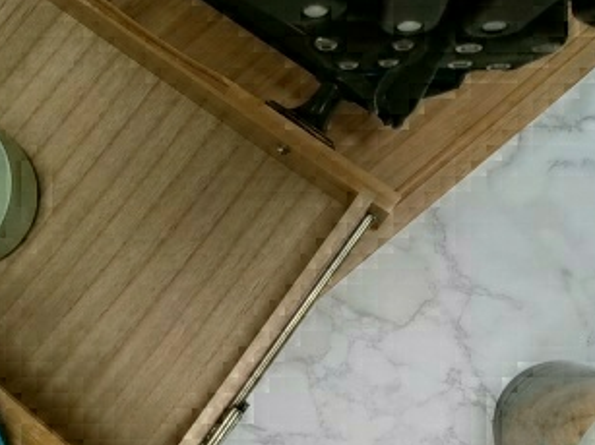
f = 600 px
Query: Can you tell how far the surface at (504, 312) is from the camera?
(A) 9 centimetres (B) 44 centimetres (C) 4 centimetres (D) 20 centimetres
Result: (B)
Query: distance from camera to the surface at (35, 64)?
(A) 44 centimetres (B) 69 centimetres (C) 108 centimetres
Result: (A)
Query: In this picture, how far from the camera is the surface at (101, 207)?
(A) 43 centimetres (B) 93 centimetres
Result: (A)
Query: Estimate depth: the surface at (473, 358).
(A) 23 centimetres (B) 44 centimetres
Result: (B)
Query: Distance between the surface at (35, 64) and the surface at (473, 358) please
(A) 84 centimetres (B) 39 centimetres
Result: (B)
Query: Tell me the distance from the camera to the surface at (435, 238).
(A) 44 centimetres (B) 26 centimetres (C) 15 centimetres
Result: (A)
Query: I want to know how far the surface at (504, 312) is from the surface at (101, 207).
(A) 30 centimetres (B) 141 centimetres (C) 14 centimetres (D) 65 centimetres
Result: (A)
